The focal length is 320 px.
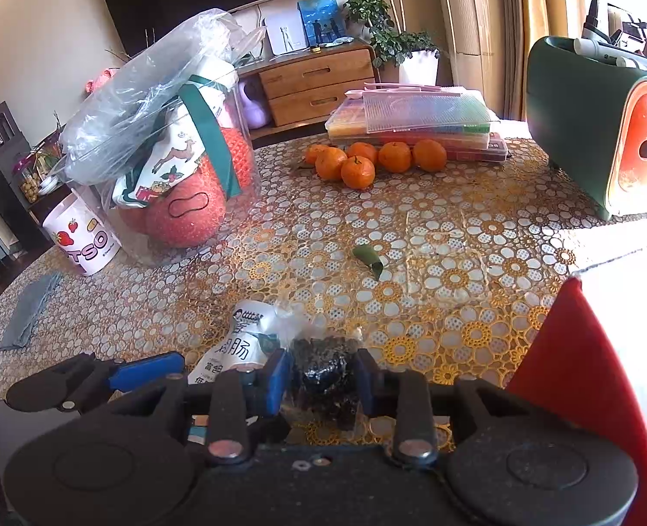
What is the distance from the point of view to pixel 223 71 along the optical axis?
23.9cm

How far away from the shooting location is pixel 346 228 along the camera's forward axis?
0.912 feet

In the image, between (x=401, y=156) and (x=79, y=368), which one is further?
(x=401, y=156)

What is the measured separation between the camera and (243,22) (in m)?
1.343

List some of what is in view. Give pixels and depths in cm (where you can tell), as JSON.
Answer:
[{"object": "red book", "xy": [589, 374], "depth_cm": 5.9}, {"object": "clear tub", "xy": [164, 167]}, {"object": "green leaf", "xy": [369, 257], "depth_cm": 23.9}, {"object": "green-orange box", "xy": [597, 128]}, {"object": "pink cup", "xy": [84, 240], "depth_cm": 31.3}]

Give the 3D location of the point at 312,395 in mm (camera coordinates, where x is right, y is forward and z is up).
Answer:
(-5, 130, -57)

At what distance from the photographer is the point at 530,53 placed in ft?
0.699

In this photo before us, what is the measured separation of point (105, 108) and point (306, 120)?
1299 millimetres

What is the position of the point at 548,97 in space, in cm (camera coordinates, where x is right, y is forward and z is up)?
(20.5, 21.3, 15.5)

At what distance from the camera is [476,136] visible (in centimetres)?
29.1

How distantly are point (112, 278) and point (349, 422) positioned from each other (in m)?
0.324

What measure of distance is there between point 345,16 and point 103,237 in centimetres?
153.7

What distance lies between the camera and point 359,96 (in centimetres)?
39.0

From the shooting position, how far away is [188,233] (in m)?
0.284

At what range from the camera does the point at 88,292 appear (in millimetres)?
315

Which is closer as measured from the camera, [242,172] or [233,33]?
[233,33]

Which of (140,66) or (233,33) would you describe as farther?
(233,33)

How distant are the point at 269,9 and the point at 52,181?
69.91 inches
